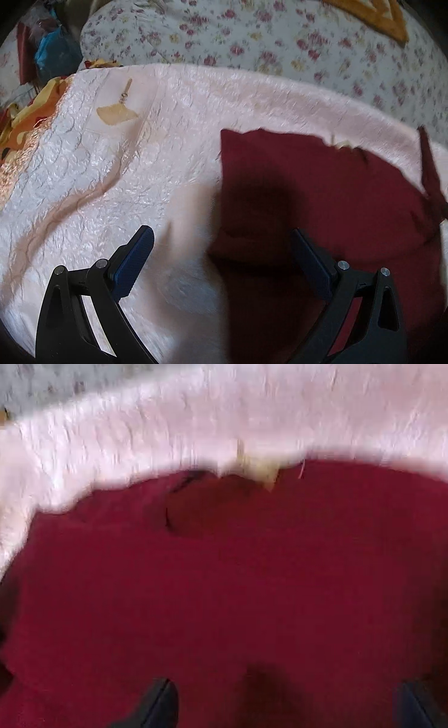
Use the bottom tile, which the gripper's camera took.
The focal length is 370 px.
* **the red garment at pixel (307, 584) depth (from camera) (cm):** 16.8
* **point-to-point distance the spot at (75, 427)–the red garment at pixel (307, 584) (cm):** 36.2
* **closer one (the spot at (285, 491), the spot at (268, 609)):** spot at (268, 609)
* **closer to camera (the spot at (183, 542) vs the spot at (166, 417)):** spot at (183, 542)
